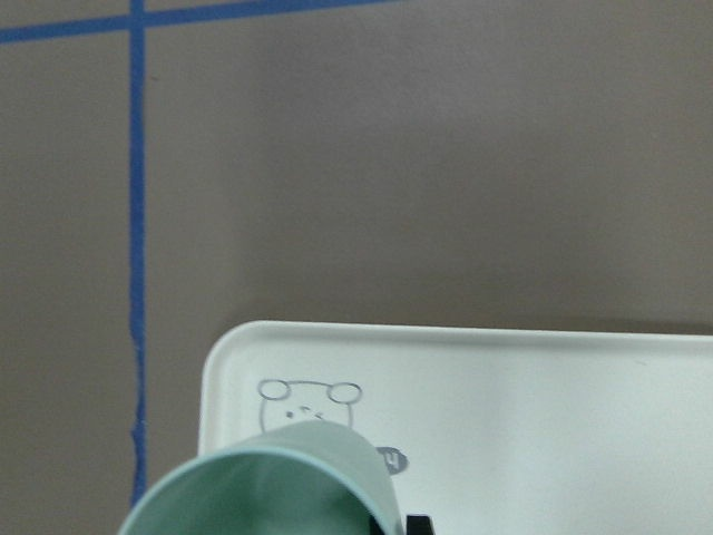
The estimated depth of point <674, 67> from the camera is 11 inches.
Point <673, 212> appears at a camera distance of 11 inches.
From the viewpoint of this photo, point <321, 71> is 12 inches away.
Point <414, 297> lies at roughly 12 inches from the camera.
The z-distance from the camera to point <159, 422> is 12 inches.
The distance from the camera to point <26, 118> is 13 inches.
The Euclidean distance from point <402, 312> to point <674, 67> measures 8 inches.
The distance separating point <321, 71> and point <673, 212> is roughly 9 inches.
